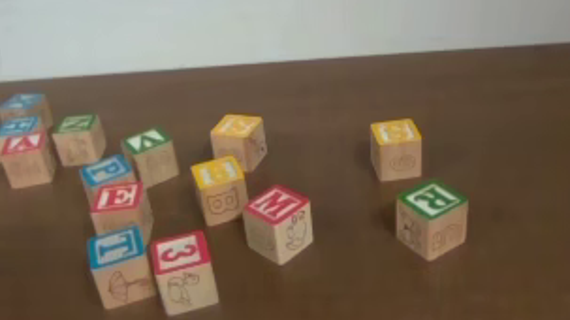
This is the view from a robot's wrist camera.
| camera-to-surface at <339, 266> distance | 14.2 in |
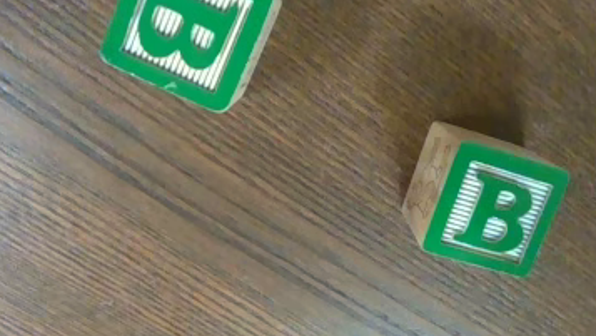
| camera-to-surface at <112, 203> distance | 6.5 in |
